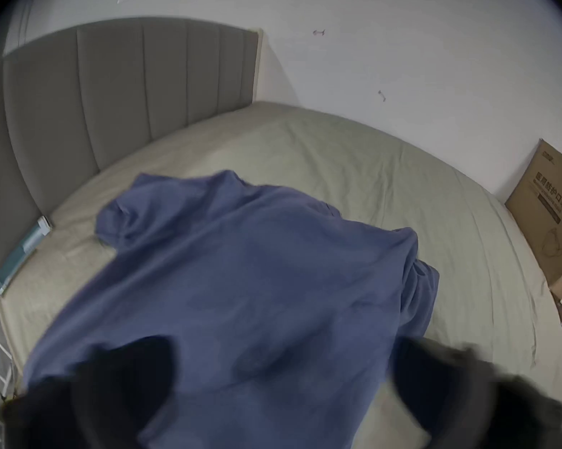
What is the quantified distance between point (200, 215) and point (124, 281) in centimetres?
11.2

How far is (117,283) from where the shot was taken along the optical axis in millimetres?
142

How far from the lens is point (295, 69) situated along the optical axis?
2.560 feet

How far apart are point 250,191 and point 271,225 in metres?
0.074

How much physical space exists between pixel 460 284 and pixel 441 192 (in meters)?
0.335

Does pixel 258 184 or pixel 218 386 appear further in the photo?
pixel 258 184

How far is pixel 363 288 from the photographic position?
0.171 m

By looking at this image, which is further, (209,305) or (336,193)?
(336,193)

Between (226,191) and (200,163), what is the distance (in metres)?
0.142

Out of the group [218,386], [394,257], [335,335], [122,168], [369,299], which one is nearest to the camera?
[218,386]

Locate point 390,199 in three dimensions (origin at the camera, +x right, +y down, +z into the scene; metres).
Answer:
(0.209, -0.053, 0.355)

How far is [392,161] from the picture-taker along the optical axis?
1.694 feet

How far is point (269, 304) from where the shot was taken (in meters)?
0.159

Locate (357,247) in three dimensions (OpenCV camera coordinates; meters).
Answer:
(0.081, 0.023, 0.204)

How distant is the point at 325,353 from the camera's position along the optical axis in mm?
132

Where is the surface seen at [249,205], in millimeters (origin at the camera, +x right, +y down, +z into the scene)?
(-37, -23, 237)

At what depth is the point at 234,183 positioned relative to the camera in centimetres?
27.2

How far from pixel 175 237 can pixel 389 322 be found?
8.89 inches

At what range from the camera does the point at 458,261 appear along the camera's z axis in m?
0.264

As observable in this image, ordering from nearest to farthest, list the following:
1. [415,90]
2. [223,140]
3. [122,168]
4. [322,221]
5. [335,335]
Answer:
[335,335], [322,221], [122,168], [223,140], [415,90]

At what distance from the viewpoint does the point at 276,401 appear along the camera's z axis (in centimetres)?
10.5

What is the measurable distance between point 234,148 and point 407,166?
494mm
